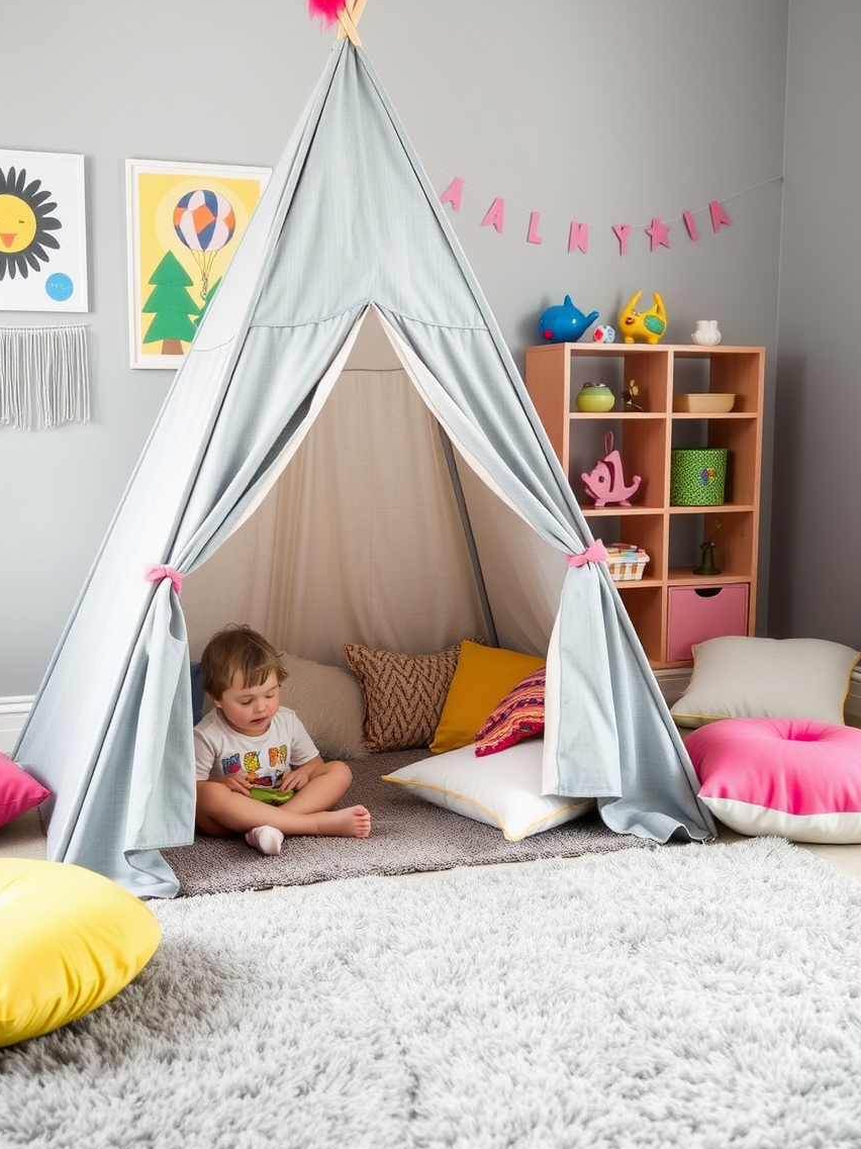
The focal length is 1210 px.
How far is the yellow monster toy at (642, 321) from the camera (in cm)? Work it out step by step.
Endpoints: (639, 291), (639, 342)
Physical size ≈ 17.3 cm
Apparent size = 342 − 291 = 51 px
Distance from the camera = focal length × physical size / apparent size = 1210 × 17.3 / 51 = 410.5 cm
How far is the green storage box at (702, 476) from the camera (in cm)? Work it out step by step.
Endpoints: (699, 448), (699, 506)
Physical size ≈ 20.1 cm
Apparent size = 506 − 448 = 58 px
Distance from the camera = focal length × physical size / apparent size = 1210 × 20.1 / 58 = 419.3 cm
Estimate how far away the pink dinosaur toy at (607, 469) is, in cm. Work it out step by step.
Endpoints: (604, 435), (638, 490)
Physical size ≈ 21.7 cm
Apparent size = √((638 − 604)² + (490 − 435)²) = 65 px
Distance from the camera = focal length × physical size / apparent size = 1210 × 21.7 / 65 = 404.0 cm
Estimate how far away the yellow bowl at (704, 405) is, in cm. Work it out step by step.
Endpoints: (672, 403), (735, 403)
Physical size ≈ 21.5 cm
Apparent size = 735 − 672 = 63 px
Distance from the camera = focal length × physical size / apparent size = 1210 × 21.5 / 63 = 412.9 cm
